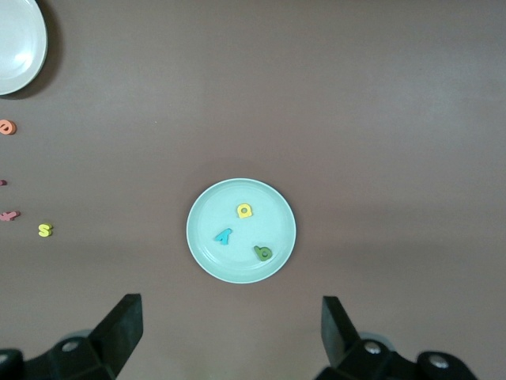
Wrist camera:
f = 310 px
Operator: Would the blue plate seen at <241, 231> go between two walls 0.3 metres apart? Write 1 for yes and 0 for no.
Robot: 1
